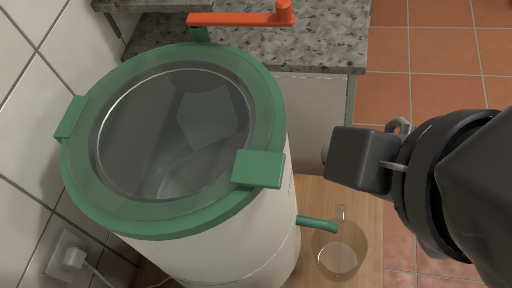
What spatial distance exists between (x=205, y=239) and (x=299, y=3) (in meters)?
0.598

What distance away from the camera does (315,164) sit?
44.18 inches

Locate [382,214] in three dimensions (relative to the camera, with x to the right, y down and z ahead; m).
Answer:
(0.327, 0.182, 1.002)

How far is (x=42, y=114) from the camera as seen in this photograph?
2.163ft

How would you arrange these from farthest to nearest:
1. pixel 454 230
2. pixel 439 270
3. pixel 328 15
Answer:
pixel 439 270
pixel 328 15
pixel 454 230

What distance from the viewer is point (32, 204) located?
25.70 inches

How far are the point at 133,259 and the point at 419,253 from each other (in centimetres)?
94.6

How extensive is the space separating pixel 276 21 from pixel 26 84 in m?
0.410

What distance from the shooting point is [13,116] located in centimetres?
60.2

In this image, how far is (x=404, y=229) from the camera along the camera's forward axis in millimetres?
1391

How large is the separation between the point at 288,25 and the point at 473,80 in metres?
1.428

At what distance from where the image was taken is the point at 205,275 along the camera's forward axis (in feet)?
2.138

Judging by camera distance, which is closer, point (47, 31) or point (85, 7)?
point (47, 31)

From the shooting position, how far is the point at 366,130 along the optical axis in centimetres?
19.4

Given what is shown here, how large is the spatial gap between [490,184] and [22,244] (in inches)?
27.59

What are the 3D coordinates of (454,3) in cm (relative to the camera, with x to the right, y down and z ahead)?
(100.0, -70.8, 195.5)

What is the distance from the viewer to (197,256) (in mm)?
565

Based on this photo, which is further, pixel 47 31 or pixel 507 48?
pixel 507 48

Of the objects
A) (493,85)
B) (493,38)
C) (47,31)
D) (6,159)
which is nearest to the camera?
(6,159)

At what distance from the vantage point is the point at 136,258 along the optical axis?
3.324ft

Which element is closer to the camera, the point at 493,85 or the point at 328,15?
the point at 328,15

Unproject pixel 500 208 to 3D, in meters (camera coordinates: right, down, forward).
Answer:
(0.084, 0.022, 0.133)

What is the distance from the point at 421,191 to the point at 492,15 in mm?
2122
